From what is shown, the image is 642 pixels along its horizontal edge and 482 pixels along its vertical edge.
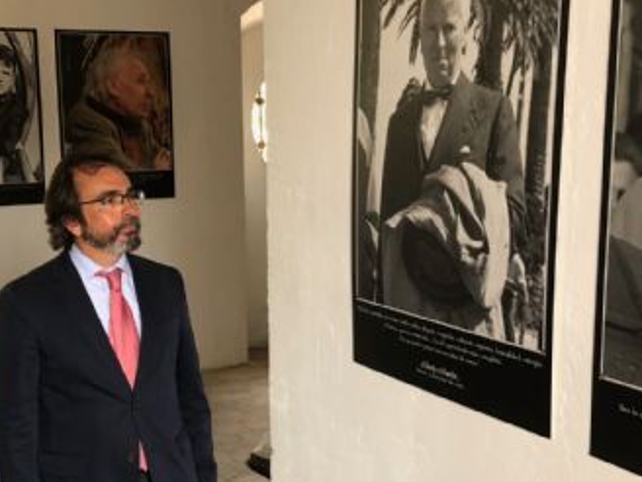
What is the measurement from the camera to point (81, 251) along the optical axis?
2546 millimetres

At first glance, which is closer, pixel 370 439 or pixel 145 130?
pixel 370 439

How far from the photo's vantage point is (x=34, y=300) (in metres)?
2.45

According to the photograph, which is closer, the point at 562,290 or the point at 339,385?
the point at 562,290

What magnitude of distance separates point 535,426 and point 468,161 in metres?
0.58

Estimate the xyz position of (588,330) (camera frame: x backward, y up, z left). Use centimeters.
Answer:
(-183, -17, -51)

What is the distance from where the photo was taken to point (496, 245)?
2040mm

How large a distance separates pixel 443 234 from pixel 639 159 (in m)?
0.57

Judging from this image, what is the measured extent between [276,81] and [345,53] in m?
0.37

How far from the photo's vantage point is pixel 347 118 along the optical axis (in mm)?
2481

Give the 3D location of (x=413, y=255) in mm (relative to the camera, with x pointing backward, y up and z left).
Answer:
(-2271, -36, -220)

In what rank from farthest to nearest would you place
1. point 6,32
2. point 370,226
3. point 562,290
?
point 6,32
point 370,226
point 562,290

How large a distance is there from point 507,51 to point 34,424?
4.89ft

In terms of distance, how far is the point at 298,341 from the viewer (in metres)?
2.79

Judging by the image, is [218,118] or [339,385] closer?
[339,385]

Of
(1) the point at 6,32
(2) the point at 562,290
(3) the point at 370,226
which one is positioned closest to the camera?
(2) the point at 562,290

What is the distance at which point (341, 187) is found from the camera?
2.53 metres

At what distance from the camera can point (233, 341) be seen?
24.5 ft

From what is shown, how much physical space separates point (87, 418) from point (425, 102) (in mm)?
1179

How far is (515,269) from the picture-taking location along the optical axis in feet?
6.51

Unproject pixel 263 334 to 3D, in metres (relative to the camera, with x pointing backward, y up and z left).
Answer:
(-8.61, -0.84, 0.52)

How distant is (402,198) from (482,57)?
0.41 m

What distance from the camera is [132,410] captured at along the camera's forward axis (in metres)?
2.52
